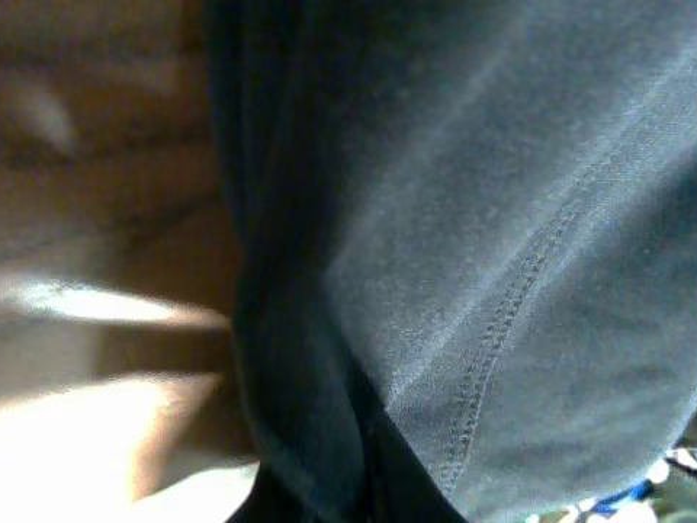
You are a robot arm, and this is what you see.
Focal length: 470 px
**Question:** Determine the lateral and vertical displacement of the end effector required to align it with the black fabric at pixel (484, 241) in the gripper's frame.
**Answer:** right 29 mm; up 34 mm

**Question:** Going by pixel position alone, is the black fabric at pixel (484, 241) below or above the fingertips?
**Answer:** above

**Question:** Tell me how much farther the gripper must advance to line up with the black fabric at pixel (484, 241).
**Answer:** ~17 mm

